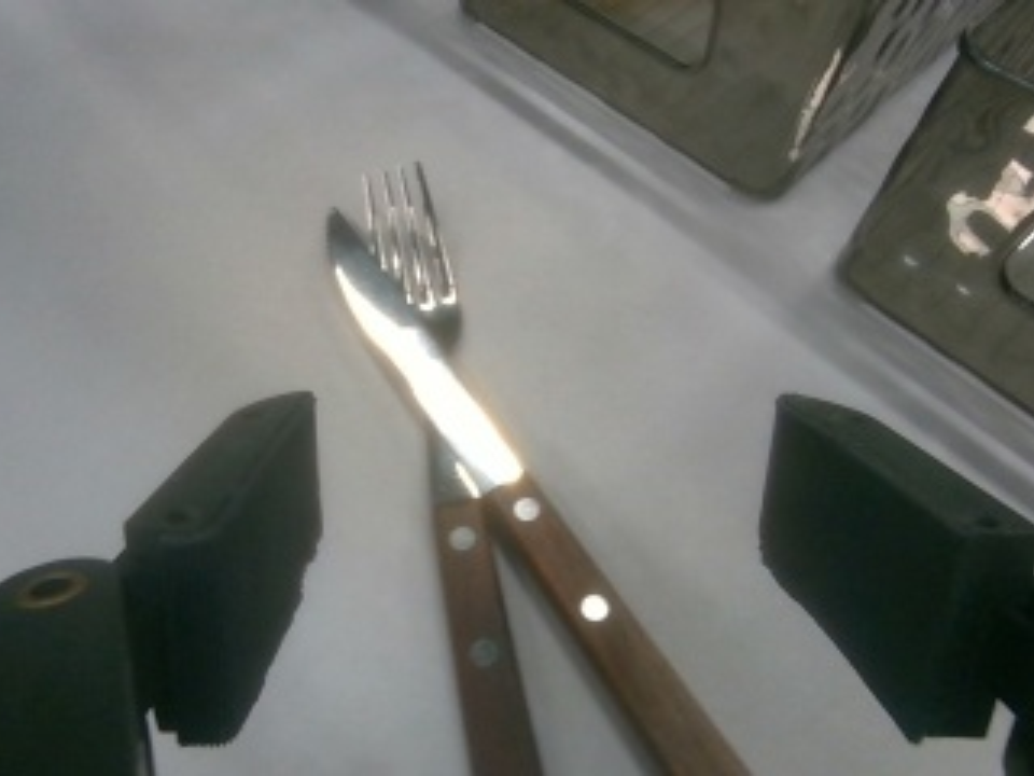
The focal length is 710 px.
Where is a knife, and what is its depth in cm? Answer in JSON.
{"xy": [676, 729], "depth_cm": 14.7}
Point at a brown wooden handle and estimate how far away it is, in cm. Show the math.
Position in the image: (599, 615)
Opposite edges: (587, 656), (634, 621)
Apparent span = √((634 − 587)² + (656 − 621)²) = 59 px
True span ≈ 1.3 cm
Depth = focal length × true span / apparent span = 710 × 1.3 / 59 = 15.6 cm
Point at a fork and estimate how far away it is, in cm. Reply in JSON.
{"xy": [399, 218], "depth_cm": 23.0}
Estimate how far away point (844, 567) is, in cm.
8.2
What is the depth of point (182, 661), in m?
0.07
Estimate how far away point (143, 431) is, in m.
0.20
